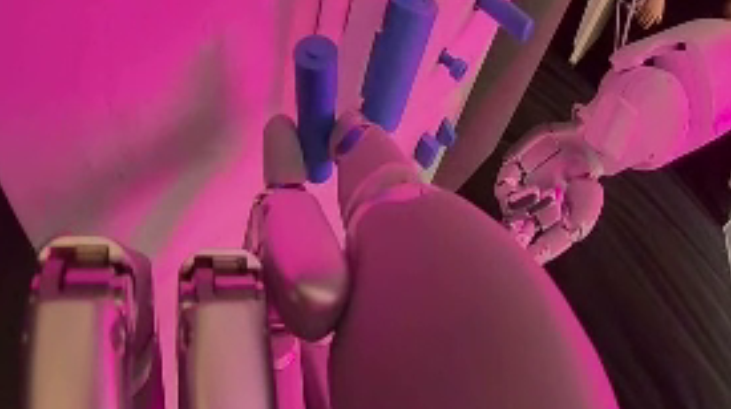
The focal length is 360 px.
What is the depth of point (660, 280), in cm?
138.5
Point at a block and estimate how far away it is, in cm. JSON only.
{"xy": [397, 54], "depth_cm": 15.4}
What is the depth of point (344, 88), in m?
0.163
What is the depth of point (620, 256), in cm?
133.0
